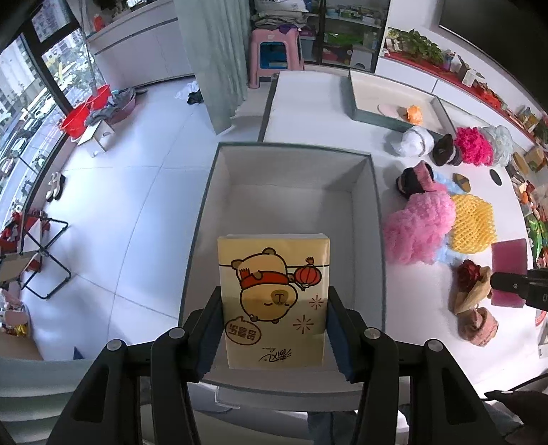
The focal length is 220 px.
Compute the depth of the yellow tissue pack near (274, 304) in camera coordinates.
3.7 inches

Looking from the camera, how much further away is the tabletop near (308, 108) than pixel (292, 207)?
4.2 inches

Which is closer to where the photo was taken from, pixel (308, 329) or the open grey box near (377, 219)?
Pixel (308, 329)

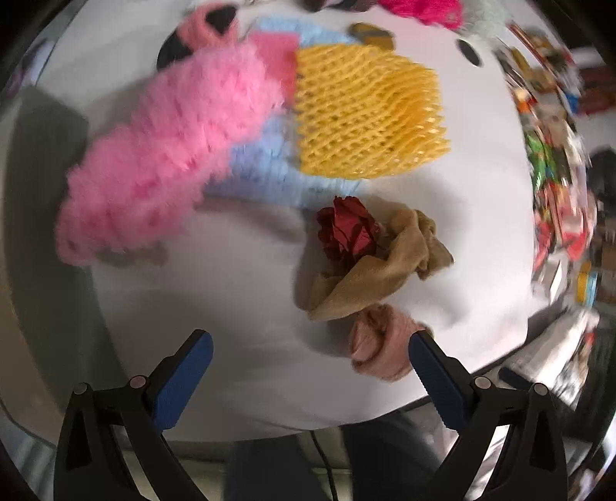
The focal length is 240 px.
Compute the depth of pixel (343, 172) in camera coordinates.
5.0 inches

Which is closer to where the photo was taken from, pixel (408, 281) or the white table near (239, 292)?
The white table near (239, 292)

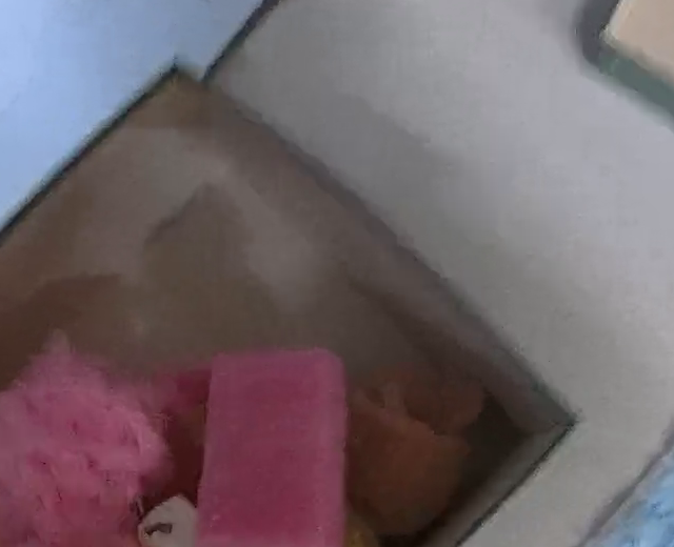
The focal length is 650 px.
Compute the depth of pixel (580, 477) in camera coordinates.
11.0 inches

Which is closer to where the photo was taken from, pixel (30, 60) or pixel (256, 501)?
Pixel (256, 501)

